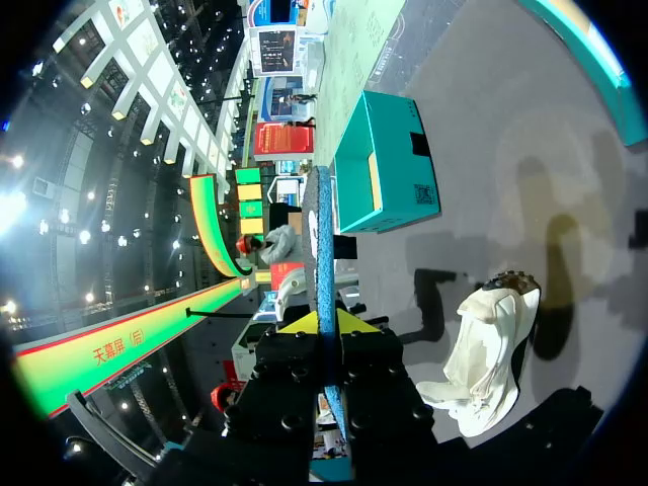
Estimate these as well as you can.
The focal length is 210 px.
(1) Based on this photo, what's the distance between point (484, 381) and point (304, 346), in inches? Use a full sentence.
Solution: The estimated distance from point (304, 346) to point (484, 381) is 9.4 in.
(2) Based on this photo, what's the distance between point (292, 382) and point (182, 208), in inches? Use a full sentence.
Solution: The estimated distance from point (182, 208) to point (292, 382) is 307.3 in.
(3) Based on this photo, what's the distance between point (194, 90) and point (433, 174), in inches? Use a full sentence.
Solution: The estimated distance from point (433, 174) to point (194, 90) is 342.5 in.
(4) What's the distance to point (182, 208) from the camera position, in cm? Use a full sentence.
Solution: The camera sees point (182, 208) at a depth of 604.6 cm.
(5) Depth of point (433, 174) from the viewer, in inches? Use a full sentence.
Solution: In camera coordinates, point (433, 174) has a depth of 16.4 in.
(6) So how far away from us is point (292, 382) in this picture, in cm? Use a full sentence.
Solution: The z-distance from the camera to point (292, 382) is 6.6 cm.
